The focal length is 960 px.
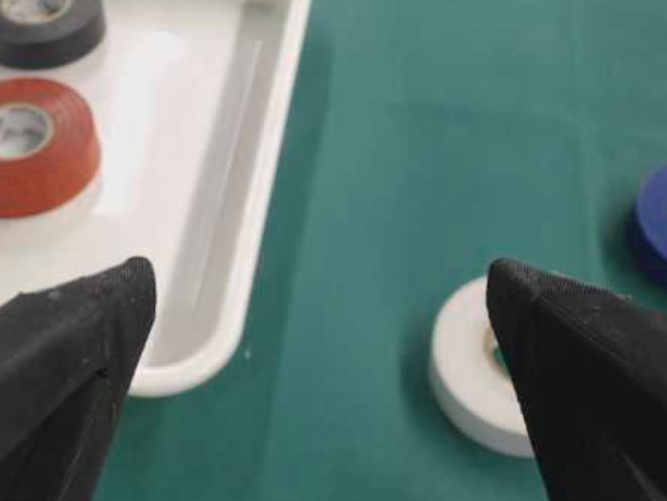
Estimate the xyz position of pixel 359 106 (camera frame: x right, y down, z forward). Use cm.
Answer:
(1.3, -7.3, 48.3)

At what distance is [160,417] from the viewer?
374 millimetres

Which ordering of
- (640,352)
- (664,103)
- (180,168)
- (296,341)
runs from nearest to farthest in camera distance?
(640,352)
(296,341)
(180,168)
(664,103)

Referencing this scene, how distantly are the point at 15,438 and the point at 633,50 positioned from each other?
1.554ft

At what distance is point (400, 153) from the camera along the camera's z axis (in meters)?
0.465

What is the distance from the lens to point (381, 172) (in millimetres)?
457

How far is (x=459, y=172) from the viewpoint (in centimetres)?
45.9

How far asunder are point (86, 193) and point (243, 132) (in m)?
0.080

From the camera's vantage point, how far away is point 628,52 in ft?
1.705

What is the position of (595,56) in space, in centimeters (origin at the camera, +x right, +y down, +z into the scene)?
(14.0, -10.4, 51.5)

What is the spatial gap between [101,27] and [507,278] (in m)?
0.388

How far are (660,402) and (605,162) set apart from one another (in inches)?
15.28

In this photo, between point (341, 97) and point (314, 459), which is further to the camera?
point (341, 97)

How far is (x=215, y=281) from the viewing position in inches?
15.55

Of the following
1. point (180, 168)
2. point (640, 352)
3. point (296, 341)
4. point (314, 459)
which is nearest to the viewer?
point (640, 352)

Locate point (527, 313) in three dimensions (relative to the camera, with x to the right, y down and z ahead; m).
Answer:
(0.029, 0.009, 0.142)

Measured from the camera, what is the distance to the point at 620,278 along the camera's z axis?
42.6 centimetres

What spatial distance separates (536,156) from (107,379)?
1.168 feet

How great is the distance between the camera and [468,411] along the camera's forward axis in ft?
1.186

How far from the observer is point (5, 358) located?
0.110 metres

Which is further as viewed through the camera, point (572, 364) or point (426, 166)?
point (426, 166)

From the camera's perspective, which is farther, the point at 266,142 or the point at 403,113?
the point at 403,113

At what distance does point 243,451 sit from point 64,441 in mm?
236
